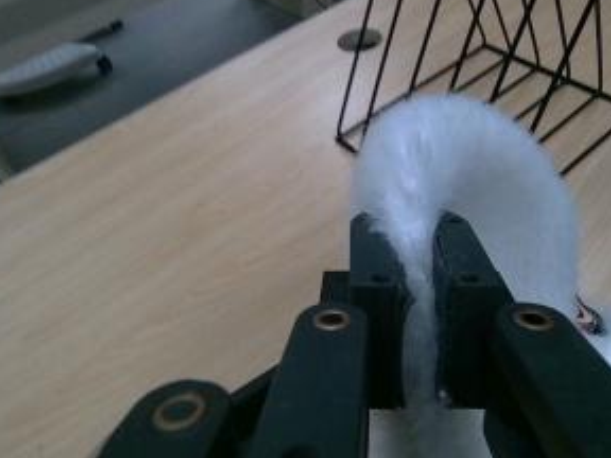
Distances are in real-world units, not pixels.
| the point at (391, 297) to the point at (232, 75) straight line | 0.45 metres |
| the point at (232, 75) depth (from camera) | 0.49 metres |
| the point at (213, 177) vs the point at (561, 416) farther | The point at (213, 177) |
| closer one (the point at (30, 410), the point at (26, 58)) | The point at (30, 410) |
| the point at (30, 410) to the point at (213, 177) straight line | 0.20 metres |
